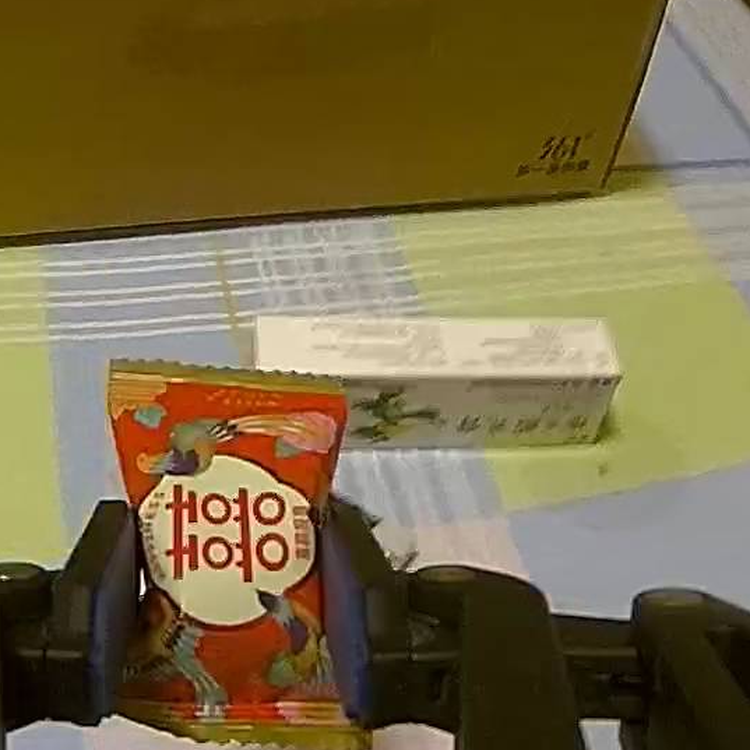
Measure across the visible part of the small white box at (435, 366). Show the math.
True span ≈ 4.3 cm
Edges: (434, 446), (436, 319)
Apparent span = √((436 - 434)² + (446 - 319)²) = 127 px
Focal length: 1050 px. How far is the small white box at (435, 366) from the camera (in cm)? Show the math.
Depth = focal length × true span / apparent span = 1050 × 4.3 / 127 = 35.6 cm
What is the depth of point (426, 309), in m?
0.41
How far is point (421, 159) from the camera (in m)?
0.42
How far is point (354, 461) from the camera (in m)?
0.35
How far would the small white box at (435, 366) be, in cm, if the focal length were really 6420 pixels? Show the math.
Depth = focal length × true span / apparent span = 6420 × 4.3 / 127 = 217.4 cm
